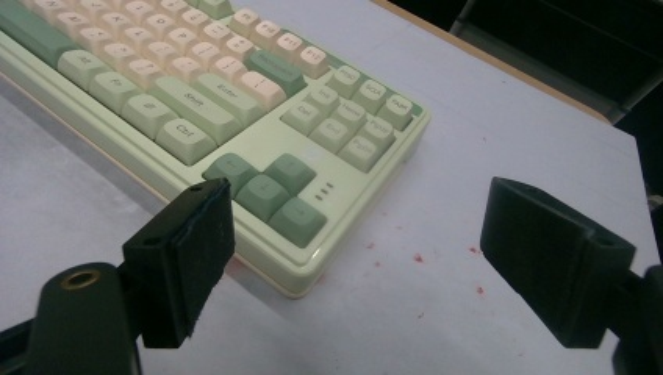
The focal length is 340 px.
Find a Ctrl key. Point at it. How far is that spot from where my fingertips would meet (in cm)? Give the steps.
Where the fingertips would meet: pixel (357, 207), depth ≈ 11.2 cm
Ctrl key: pixel (183, 139), depth ≈ 15.5 cm
Forward = object depth - fingertip depth = 15.5 - 11.2 = 4.3 cm
Right of the fingertips ≈ -7.6 cm
Down from the fingertips ≈ -2.8 cm
Distance = √(forward² + right² + down²) = √(4.3² + (-7.6)² + (-2.8)²) = 9.2 cm
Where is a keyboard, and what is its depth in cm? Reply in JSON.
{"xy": [200, 91], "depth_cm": 18.3}
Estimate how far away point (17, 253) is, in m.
0.132
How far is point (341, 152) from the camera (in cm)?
18.2
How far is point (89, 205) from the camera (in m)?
0.153
